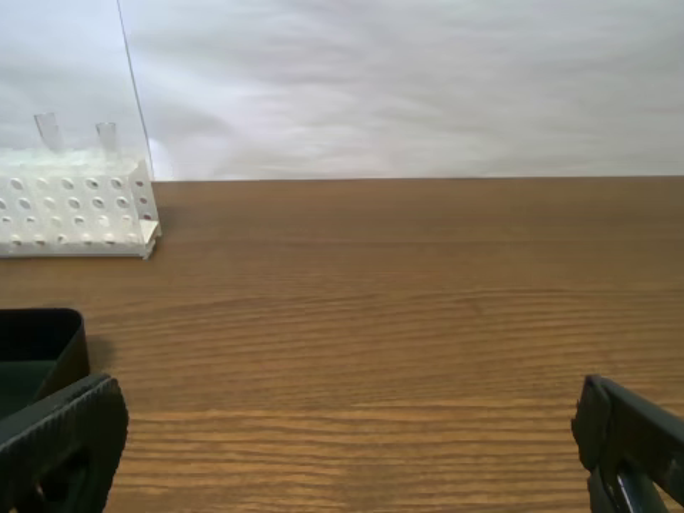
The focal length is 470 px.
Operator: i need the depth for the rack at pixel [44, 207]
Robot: 428 mm.
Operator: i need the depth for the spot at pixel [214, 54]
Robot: 539 mm.
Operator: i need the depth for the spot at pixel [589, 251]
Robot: 477 mm.
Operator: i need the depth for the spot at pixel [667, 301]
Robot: 405 mm.
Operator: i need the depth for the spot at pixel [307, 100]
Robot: 572 mm.
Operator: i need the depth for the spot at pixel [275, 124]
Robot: 587 mm.
